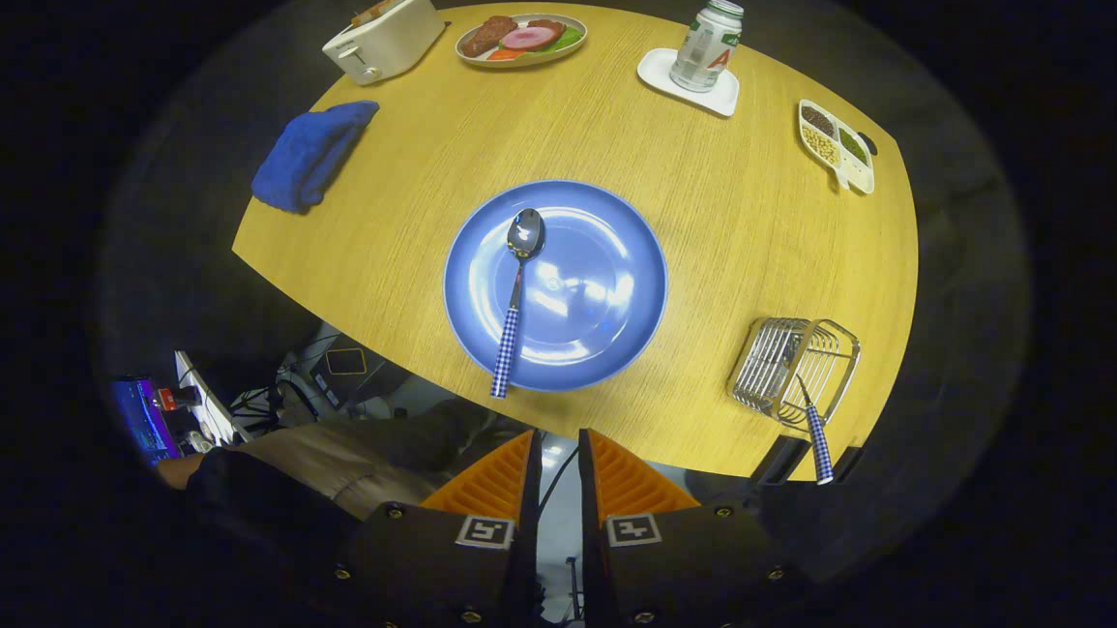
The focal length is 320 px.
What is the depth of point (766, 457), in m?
0.287
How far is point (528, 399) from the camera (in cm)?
30.3
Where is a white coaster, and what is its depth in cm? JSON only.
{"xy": [712, 100], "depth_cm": 29.1}
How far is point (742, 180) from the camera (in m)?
0.296
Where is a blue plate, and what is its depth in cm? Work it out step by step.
Position in the image: (615, 241)
Opposite edges: (444, 286), (666, 286)
Size in pixels = 666 − 444 = 222 px
Real size ≈ 20.4 cm
Distance = focal length × real size / size in pixels = 320 × 20.4 / 222 = 29.4 cm
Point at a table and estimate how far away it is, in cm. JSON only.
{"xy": [402, 202], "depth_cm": 31.3}
